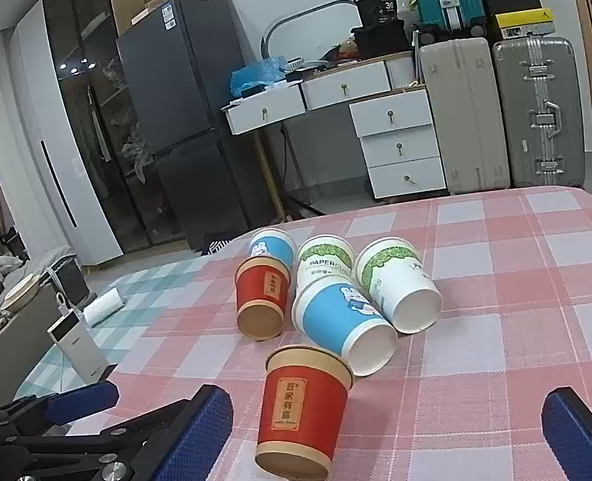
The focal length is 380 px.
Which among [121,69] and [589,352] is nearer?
[589,352]

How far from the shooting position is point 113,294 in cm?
104.0

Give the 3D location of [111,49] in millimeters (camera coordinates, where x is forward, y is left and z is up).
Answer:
(2198, 1376, 1347)

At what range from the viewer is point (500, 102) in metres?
1.480

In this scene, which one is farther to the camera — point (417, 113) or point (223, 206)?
point (223, 206)

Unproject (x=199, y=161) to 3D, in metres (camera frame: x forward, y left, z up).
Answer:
(2.343, 0.630, 0.509)

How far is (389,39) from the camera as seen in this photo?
1684 millimetres

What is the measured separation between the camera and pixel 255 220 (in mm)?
2484

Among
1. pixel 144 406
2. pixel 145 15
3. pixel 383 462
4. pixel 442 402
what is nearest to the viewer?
pixel 383 462

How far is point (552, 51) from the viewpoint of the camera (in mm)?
1214

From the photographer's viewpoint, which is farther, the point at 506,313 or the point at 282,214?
the point at 282,214

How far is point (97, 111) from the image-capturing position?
2.468m

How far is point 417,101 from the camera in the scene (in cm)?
168.4

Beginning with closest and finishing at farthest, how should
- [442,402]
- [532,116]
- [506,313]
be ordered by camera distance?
[442,402], [506,313], [532,116]

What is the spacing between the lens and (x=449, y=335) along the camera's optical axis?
342 mm

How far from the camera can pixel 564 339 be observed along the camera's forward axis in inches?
10.67

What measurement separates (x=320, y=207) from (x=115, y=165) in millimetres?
1639

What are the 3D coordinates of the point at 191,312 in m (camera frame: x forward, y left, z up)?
(0.599, 0.175, -0.112)

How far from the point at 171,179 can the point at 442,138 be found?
1750 millimetres

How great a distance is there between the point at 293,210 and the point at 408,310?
2.240 metres

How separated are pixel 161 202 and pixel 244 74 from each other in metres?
1.098

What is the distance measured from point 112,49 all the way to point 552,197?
108.01 inches

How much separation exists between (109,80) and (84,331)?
7.570ft
